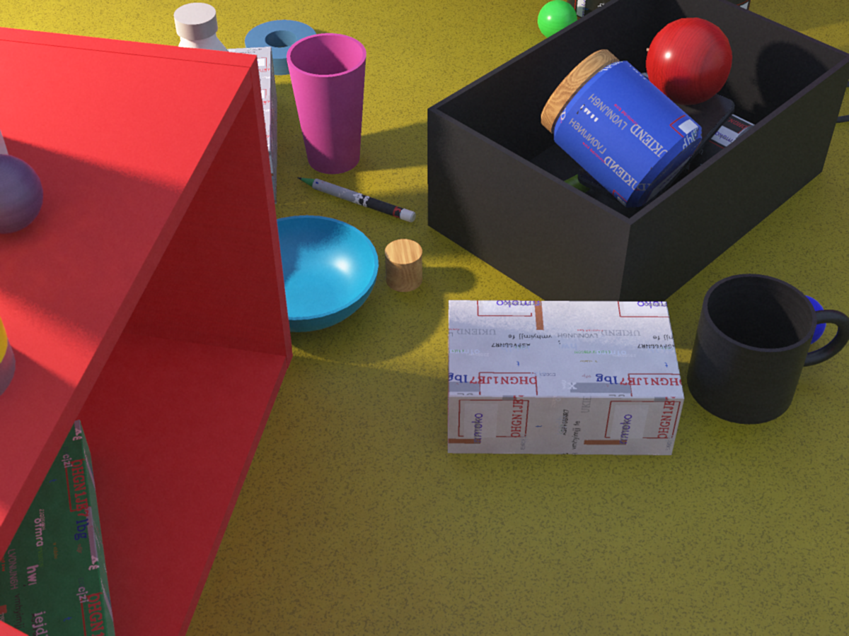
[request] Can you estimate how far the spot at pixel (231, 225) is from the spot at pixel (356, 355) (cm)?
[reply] 16 cm
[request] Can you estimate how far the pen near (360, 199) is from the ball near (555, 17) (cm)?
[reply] 32 cm
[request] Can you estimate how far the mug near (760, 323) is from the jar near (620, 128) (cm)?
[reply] 18 cm
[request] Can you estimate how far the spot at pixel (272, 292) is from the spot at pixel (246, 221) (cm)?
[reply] 7 cm
